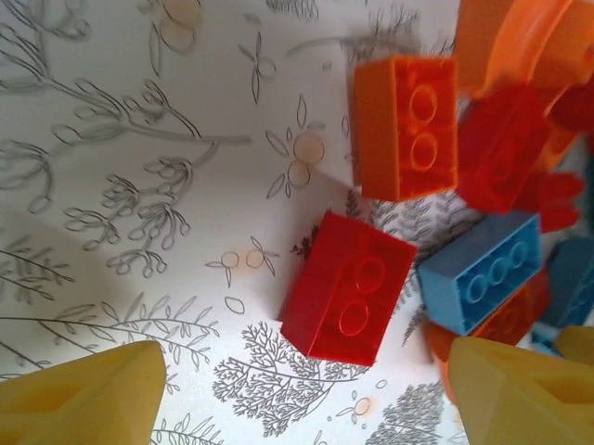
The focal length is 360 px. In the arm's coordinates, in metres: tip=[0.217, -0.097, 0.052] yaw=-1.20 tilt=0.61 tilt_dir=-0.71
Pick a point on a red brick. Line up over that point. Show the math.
Red brick: pixel (348, 286)
Where the gripper would land: (245, 303)
Error right in the picture ≈ 0.029 m
Error up in the picture ≈ 0.007 m
Picture right, in the arm's axes = (cos(yaw), sin(yaw)) = (cos(-1.20), sin(-1.20)) = (0.362, -0.932)
Picture up, in the arm's axes = (-sin(yaw), cos(yaw)) = (0.932, 0.362)
Move = error right × picture right + error up × picture up = 0.029 × (0.362, -0.932) + 0.007 × (0.932, 0.362) = (0.017, -0.024) m
New position = tip + move = (0.217, -0.097) + (0.017, -0.024) = (0.234, -0.121) m
Distance to move = √(0.017² + (-0.024)²) = 0.029 m
Lined up already (within 0.02 m)? 0.029 ≥ 0.02, so no
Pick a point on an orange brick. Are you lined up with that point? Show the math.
Orange brick: pixel (406, 125)
Where the gripper would land: (245, 303)
Error right in the picture ≈ 0.054 m
Error up in the picture ≈ 0.061 m
Picture right, in the arm's axes = (cos(yaw), sin(yaw)) = (cos(-1.20), sin(-1.20)) = (0.362, -0.932)
Picture up, in the arm's axes = (-sin(yaw), cos(yaw)) = (0.932, 0.362)
Move = error right × picture right + error up × picture up = 0.054 × (0.362, -0.932) + 0.061 × (0.932, 0.362) = (0.076, -0.028) m
New position = tip + move = (0.217, -0.097) + (0.076, -0.028) = (0.293, -0.125) m
Distance to move = √(0.076² + (-0.028)²) = 0.081 m
Lined up (within 0.02 m)? 0.081 ≥ 0.02, so no
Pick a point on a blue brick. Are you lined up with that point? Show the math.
Blue brick: pixel (483, 269)
Where the gripper would land: (245, 303)
Error right in the picture ≈ 0.107 m
Error up in the picture ≈ -0.002 m
Picture right, in the arm's axes = (cos(yaw), sin(yaw)) = (cos(-1.20), sin(-1.20)) = (0.362, -0.932)
Picture up, in the arm's axes = (-sin(yaw), cos(yaw)) = (0.932, 0.362)
Move = error right × picture right + error up × picture up = 0.107 × (0.362, -0.932) + (-0.002) × (0.932, 0.362) = (0.037, -0.100) m
New position = tip + move = (0.217, -0.097) + (0.037, -0.100) = (0.254, -0.197) m
Distance to move = √(0.037² + (-0.100)²) = 0.107 m
Lined up (within 0.02 m)? 0.107 ≥ 0.02, so no
